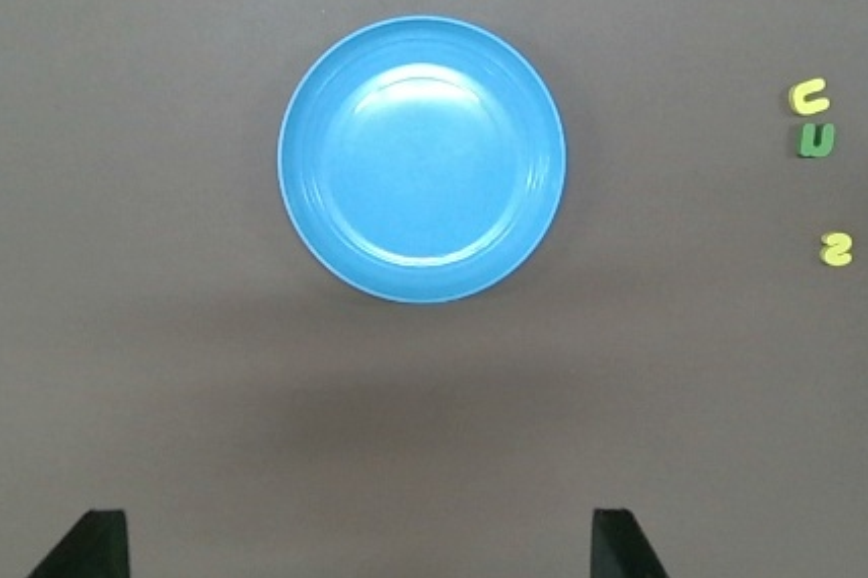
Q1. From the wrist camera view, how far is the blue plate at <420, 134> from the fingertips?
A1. ~41.2 cm.

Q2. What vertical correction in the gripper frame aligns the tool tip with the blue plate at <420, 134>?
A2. Up 9.5 cm.

